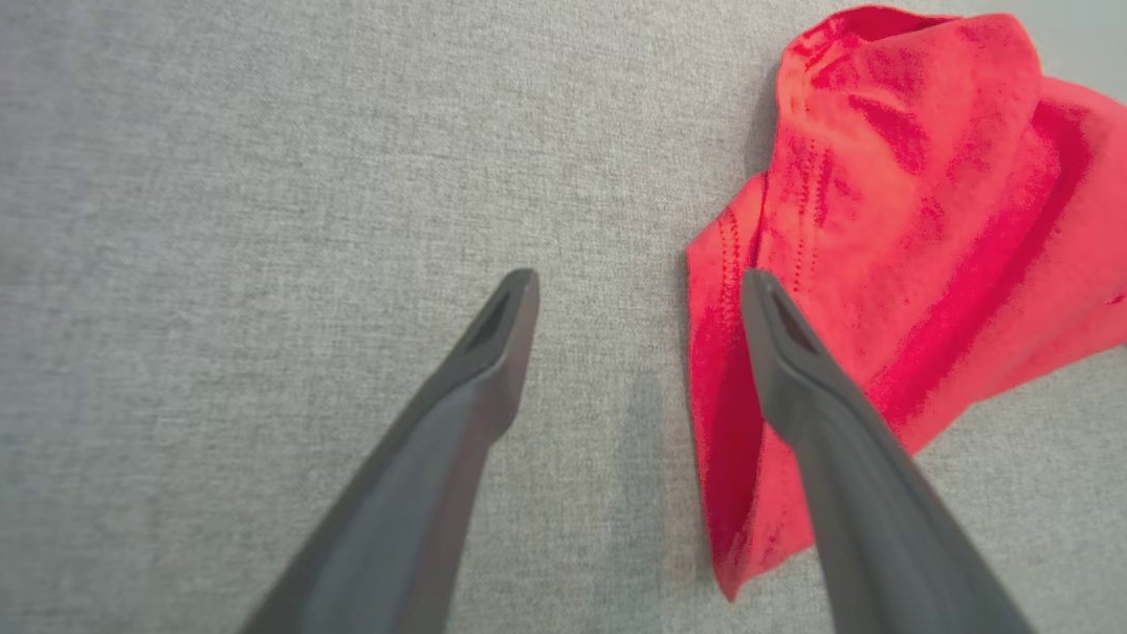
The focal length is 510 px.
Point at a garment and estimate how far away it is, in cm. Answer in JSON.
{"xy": [929, 220], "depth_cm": 16.9}
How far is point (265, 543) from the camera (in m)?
0.103
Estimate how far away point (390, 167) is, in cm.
14.1
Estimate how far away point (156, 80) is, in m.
0.129
